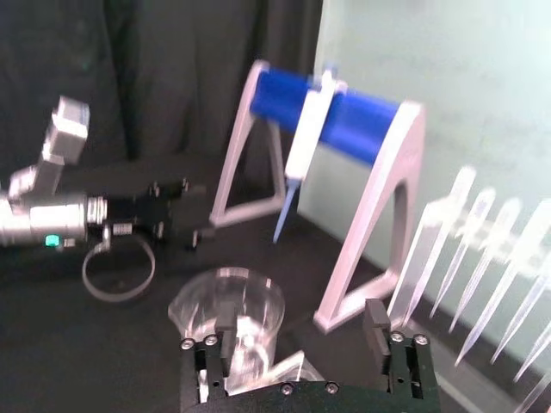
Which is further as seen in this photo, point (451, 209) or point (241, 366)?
point (451, 209)

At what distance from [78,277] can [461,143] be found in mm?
722

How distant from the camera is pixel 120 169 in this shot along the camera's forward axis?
0.771 m

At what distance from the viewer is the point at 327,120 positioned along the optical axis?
0.422 m

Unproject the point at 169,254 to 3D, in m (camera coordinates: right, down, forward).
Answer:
(-0.164, 0.073, 0.527)

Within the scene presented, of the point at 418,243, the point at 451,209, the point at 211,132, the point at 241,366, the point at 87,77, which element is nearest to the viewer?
the point at 241,366

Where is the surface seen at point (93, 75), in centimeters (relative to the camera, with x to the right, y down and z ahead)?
(-36.6, -26.7, 67.9)

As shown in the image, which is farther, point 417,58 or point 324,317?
point 417,58

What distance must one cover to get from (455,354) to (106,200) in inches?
18.42

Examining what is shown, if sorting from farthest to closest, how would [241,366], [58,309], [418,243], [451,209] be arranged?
[58,309] > [418,243] > [451,209] > [241,366]

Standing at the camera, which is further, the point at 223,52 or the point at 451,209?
the point at 223,52

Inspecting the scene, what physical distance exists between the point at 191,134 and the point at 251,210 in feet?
1.127

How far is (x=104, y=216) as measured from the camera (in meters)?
0.396

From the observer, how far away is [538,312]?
66.2 cm

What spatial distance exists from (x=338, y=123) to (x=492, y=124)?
15.96 inches

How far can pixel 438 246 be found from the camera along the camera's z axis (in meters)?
0.360

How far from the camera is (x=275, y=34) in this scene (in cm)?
81.3

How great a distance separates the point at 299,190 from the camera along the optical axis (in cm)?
105.4

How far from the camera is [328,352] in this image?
40.9 cm

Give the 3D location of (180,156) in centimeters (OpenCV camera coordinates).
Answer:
(-24.2, -13.1, 87.1)

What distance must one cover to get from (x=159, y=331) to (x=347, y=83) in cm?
72.7

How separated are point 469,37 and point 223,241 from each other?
0.588 metres

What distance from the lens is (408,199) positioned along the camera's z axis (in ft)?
1.321
